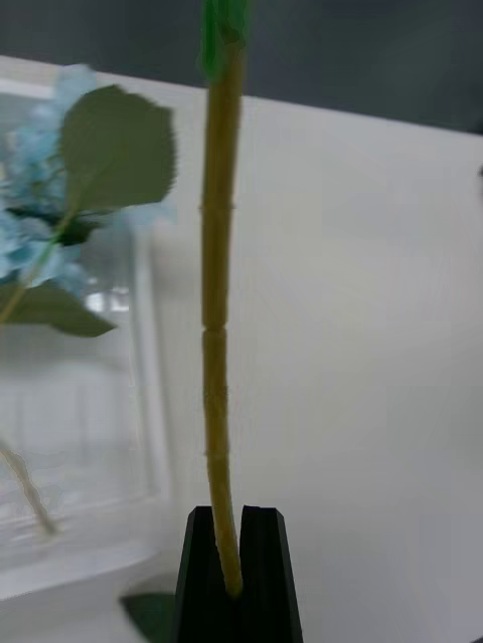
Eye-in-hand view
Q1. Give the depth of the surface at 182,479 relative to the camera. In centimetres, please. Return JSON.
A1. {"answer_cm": 38.3}

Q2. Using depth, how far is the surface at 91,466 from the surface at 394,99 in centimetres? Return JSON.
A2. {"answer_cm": 232.2}

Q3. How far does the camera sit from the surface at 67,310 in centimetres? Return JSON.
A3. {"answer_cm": 32.2}

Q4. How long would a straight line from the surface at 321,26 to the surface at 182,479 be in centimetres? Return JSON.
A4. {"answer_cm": 237.6}

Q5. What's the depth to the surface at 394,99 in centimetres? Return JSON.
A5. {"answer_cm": 203.7}

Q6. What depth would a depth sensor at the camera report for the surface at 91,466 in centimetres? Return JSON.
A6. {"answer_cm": 35.5}

